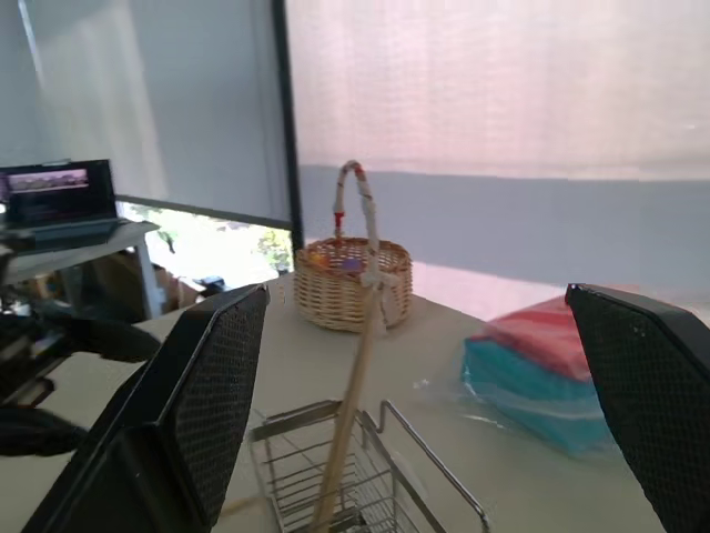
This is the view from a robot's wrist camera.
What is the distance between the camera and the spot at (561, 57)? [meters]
0.737 meters
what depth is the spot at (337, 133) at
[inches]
45.6 inches
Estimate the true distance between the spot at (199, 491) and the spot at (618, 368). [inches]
3.1 inches
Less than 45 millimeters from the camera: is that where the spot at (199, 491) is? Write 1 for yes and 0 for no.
0
